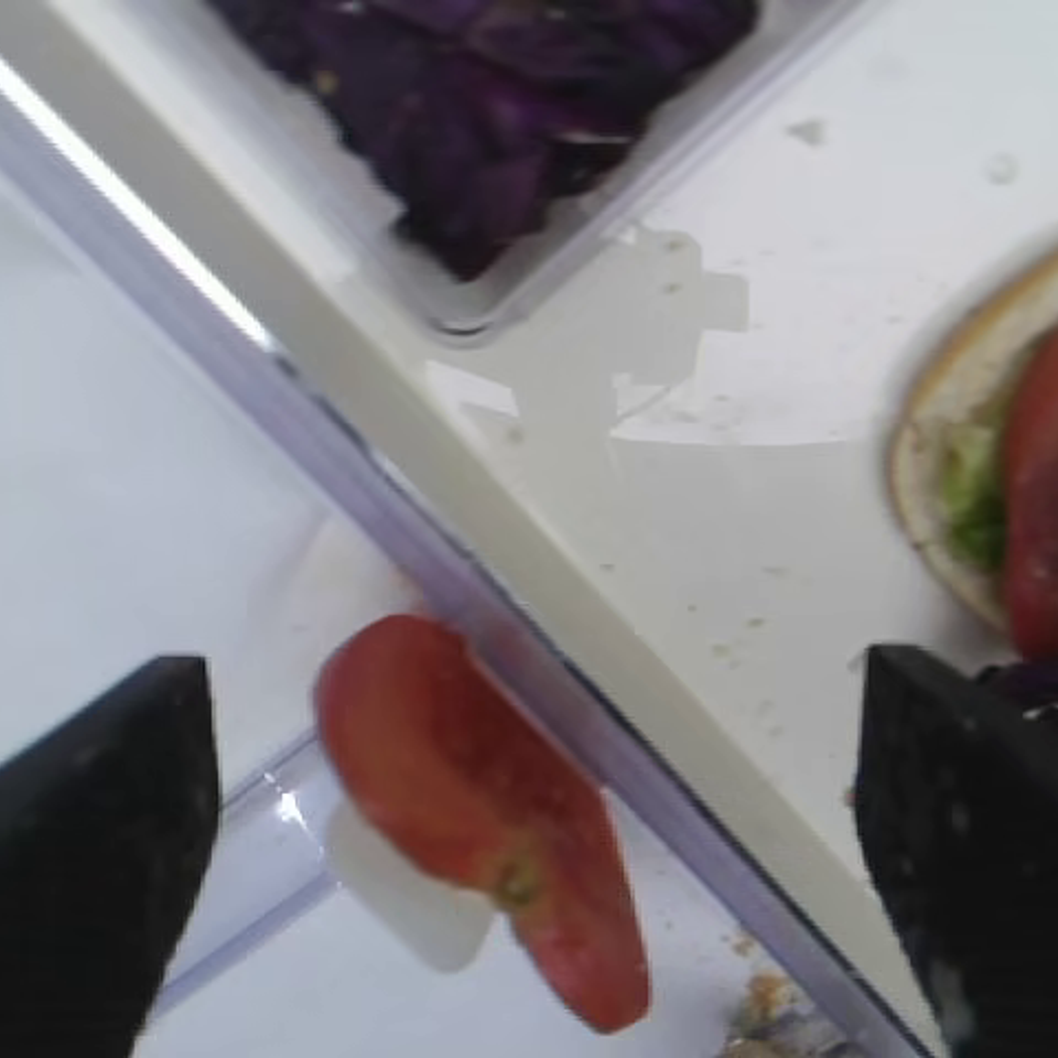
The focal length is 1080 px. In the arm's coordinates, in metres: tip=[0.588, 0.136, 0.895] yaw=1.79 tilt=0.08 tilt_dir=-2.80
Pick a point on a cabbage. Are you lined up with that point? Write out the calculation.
Cabbage: pixel (488, 109)
Spot straight below the gripper: (536, 460)
Offset right in the image ≈ -0.008 m
Offset up in the image ≈ 0.067 m
Image right, in the arm's axes = (cos(yaw), sin(yaw)) = (cos(1.79), sin(1.79)) = (-0.217, 0.976)
Image up, in the arm's axes = (-sin(yaw), cos(yaw)) = (-0.976, -0.217)
Move = offset right · image right + offset up · image up = -0.008 · (-0.217, 0.976) + 0.067 · (-0.976, -0.217) = (-0.064, -0.022) m
Target = tip + move = (0.588, 0.136) + (-0.064, -0.022) = (0.524, 0.114) m
Distance to move = √((-0.064)² + (-0.022)²) = 0.068 m
Lined up (within 0.02 m)? 0.068 ≥ 0.02, so no
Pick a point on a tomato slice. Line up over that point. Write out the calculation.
Tomato slice: pixel (444, 765)
Spot straight below the gripper: (536, 460)
Offset right in the image ≈ -0.017 m
Offset up in the image ≈ -0.042 m
Image right, in the arm's axes = (cos(yaw), sin(yaw)) = (cos(1.79), sin(1.79)) = (-0.217, 0.976)
Image up, in the arm's axes = (-sin(yaw), cos(yaw)) = (-0.976, -0.217)
Move = offset right · image right + offset up · image up = -0.017 · (-0.217, 0.976) + (-0.042) · (-0.976, -0.217) = (0.045, -0.007) m
Target = tip + move = (0.588, 0.136) + (0.045, -0.007) = (0.633, 0.129) m
Distance to move = √(0.045² + (-0.007)²) = 0.046 m
Lined up before moving (within 0.02 m)? 0.046 ≥ 0.02, so no
